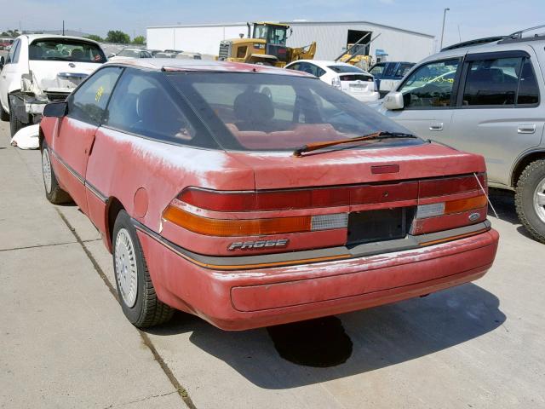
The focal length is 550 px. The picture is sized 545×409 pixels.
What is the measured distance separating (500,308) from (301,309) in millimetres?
1930

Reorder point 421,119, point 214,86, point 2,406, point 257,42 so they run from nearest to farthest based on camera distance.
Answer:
point 2,406 → point 214,86 → point 421,119 → point 257,42

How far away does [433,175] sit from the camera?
2.78 metres

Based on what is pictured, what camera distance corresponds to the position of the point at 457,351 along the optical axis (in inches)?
123

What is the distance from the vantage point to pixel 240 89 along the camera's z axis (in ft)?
11.0

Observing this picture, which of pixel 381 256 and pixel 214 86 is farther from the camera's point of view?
pixel 214 86

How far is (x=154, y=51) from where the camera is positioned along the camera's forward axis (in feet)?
122

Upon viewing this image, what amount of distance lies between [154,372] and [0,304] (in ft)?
4.26

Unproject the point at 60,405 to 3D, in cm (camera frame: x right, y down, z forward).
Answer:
(-97, 92, 250)

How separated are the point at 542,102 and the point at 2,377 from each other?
4.76 metres

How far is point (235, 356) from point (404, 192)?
1.26 metres

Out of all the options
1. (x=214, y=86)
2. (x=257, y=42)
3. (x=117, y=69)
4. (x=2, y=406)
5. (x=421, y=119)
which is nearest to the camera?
(x=2, y=406)

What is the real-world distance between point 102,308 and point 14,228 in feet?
6.34

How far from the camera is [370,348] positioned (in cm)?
312

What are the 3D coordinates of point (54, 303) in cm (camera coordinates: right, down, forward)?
(-138, 63, 347)

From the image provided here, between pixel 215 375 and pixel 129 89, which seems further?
pixel 129 89

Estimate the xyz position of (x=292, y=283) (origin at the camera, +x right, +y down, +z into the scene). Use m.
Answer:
(0.09, 0.34, 2.38)

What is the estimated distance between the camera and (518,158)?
5191mm

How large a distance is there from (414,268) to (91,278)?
232 centimetres

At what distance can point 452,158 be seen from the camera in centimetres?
288

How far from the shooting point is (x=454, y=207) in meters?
2.91

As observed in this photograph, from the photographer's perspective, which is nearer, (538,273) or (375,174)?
(375,174)

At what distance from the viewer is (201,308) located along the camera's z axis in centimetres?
241
